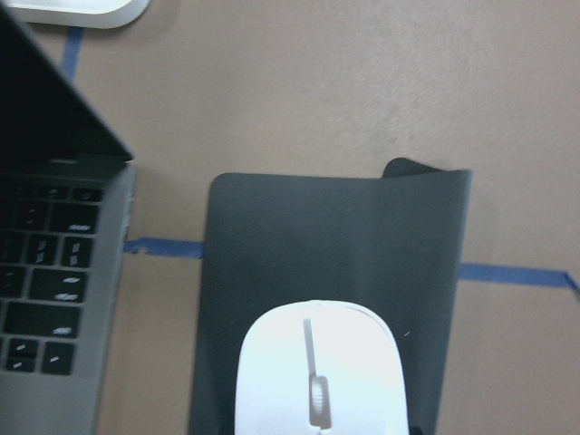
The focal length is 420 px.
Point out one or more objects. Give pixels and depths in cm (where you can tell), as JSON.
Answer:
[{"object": "mouse", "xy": [317, 372]}, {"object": "laptop", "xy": [54, 271], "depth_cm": 22.8}]

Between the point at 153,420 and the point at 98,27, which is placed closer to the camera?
the point at 153,420

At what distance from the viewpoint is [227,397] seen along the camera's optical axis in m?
0.223

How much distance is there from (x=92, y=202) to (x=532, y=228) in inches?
9.93

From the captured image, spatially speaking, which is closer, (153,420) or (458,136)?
(153,420)

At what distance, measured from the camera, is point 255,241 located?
0.786ft

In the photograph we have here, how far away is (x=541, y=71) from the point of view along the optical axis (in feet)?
0.871

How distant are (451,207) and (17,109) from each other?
0.718 ft

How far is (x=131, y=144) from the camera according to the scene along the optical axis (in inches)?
9.89

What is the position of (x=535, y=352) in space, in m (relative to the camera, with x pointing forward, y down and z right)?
(0.233, 0.073, 0.135)

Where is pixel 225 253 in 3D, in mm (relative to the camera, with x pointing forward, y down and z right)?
(238, 19, -37)

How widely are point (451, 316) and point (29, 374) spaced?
22.9cm

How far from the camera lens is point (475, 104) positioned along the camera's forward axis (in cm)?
26.0

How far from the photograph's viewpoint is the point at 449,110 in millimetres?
259

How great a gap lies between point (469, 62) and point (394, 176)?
0.092 m

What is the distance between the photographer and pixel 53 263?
22.9 centimetres

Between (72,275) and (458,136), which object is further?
(458,136)

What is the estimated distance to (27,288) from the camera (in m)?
0.227
